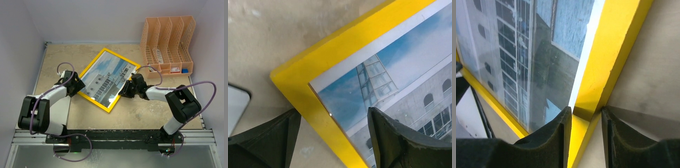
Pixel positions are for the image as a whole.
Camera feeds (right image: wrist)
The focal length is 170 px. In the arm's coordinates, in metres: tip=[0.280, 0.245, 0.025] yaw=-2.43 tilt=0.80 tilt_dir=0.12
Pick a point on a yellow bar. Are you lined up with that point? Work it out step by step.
Yellow bar: at (618, 47)
Spot straight below the gripper: (586, 109)
Offset right in the picture ≈ 0.030 m
Offset up in the picture ≈ 0.060 m
Picture right, in the arm's axes = (cos(yaw), sin(yaw)) = (cos(-2.43), sin(-2.43)) = (-0.757, -0.653)
Picture up, in the arm's axes = (-sin(yaw), cos(yaw)) = (0.653, -0.757)
Move = offset right × picture right + offset up × picture up = 0.030 × (-0.757, -0.653) + 0.060 × (0.653, -0.757) = (0.016, -0.065) m
New position = tip + move = (0.280, 0.245) + (0.016, -0.065) = (0.296, 0.180) m
Distance to move = √(0.016² + (-0.065)²) = 0.067 m
Lined up (within 0.02 m)? 0.067 ≥ 0.02, so no
